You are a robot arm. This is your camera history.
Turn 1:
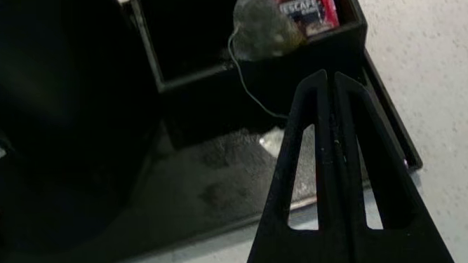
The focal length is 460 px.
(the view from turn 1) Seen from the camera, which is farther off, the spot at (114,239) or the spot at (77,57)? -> the spot at (114,239)
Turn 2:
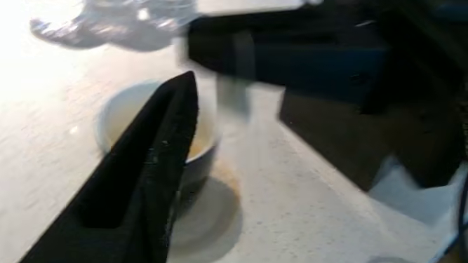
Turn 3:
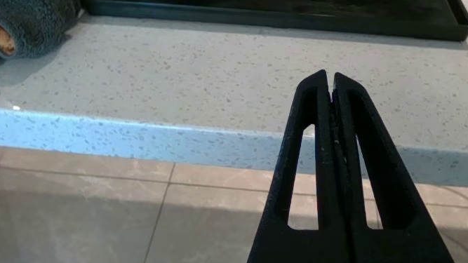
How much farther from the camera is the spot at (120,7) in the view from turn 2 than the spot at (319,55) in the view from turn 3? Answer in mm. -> 150 mm
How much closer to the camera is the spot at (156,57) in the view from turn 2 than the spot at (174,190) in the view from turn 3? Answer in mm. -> 821 mm
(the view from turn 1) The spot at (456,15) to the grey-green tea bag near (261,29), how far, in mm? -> 216 mm
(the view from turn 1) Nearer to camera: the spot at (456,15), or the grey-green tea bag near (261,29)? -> the grey-green tea bag near (261,29)
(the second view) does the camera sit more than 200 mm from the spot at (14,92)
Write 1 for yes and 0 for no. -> 1
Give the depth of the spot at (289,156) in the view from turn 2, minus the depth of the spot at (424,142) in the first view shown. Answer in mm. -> 123 mm
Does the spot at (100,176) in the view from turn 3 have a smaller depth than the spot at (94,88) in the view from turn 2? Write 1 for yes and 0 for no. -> 0
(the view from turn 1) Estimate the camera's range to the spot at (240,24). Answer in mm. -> 309 mm
